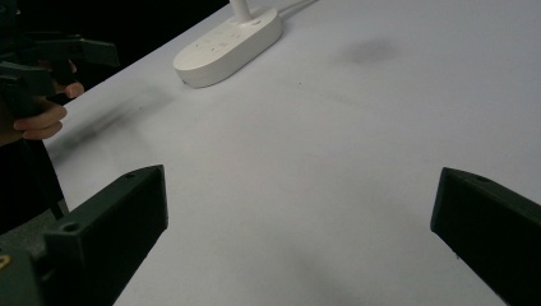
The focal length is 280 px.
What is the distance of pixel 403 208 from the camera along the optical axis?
177 millimetres

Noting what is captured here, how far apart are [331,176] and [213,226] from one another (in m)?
0.099

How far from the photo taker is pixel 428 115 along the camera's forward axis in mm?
222

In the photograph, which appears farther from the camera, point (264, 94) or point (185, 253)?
point (264, 94)

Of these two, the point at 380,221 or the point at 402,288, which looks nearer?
the point at 402,288

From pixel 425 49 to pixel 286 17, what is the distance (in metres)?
0.252

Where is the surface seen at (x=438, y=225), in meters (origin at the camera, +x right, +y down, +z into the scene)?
(0.054, 0.023, 0.088)

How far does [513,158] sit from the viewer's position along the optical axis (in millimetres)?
176

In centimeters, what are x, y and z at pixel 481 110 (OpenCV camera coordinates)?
(16.1, -3.2, 20.9)

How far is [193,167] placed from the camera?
0.272 meters

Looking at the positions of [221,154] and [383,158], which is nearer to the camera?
[383,158]

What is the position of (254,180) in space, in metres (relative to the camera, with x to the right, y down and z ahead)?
(-0.013, 0.023, 0.235)

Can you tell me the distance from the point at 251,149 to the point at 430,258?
165mm

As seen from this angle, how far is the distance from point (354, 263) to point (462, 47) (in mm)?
237

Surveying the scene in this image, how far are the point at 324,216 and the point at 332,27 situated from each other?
0.955 ft

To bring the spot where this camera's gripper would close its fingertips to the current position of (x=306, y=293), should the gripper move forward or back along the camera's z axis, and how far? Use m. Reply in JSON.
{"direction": "forward", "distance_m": 0.049}

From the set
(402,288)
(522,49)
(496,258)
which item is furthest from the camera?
(522,49)

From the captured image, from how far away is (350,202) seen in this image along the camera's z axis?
193mm

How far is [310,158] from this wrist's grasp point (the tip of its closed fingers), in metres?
0.122

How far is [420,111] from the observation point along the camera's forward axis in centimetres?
22.8

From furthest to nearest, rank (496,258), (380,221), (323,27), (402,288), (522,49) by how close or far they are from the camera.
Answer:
(323,27)
(522,49)
(380,221)
(402,288)
(496,258)

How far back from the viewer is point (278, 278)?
173mm

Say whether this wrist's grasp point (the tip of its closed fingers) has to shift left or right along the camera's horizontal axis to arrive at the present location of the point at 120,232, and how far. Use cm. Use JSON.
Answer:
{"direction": "left", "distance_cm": 4.6}

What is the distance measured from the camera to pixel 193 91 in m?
0.383

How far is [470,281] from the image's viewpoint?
0.461ft

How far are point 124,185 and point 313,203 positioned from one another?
0.146 m

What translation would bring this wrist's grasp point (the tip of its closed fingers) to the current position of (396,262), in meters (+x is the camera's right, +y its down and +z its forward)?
(0.063, 0.056, 0.045)
